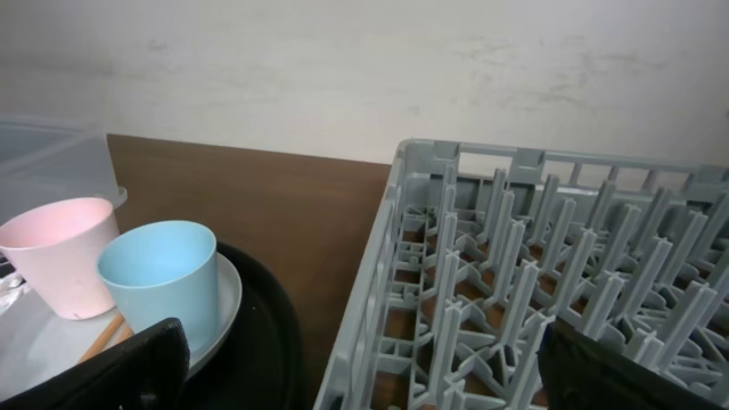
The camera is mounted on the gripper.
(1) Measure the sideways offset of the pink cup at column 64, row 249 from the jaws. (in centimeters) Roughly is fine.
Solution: That's 22 cm left.
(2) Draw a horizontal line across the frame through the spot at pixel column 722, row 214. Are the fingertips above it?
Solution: No.
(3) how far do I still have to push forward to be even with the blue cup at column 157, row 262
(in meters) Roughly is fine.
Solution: I'd say 0.17 m.
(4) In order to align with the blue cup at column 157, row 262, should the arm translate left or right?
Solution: Looks like left.
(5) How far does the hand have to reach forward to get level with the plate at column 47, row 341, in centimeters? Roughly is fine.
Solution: About 15 cm, forward only.
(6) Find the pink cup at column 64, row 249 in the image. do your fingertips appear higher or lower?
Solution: The fingertips are lower in the image.
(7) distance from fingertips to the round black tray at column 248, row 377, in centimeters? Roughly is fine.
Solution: The round black tray at column 248, row 377 is 21 cm away.
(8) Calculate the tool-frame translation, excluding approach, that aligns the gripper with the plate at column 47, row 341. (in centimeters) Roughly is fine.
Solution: To center the plate at column 47, row 341 on the tool axis, the gripper moves 25 cm left and 15 cm down.
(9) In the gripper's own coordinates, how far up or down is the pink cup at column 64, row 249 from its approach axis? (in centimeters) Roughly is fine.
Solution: It's 7 cm down in the gripper's frame.
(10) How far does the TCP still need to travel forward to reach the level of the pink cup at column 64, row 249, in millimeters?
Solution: About 156 mm along the axis.
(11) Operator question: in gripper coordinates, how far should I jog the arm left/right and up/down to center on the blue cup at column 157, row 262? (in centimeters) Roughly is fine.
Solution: It's 16 cm left and 9 cm down in the gripper's frame.
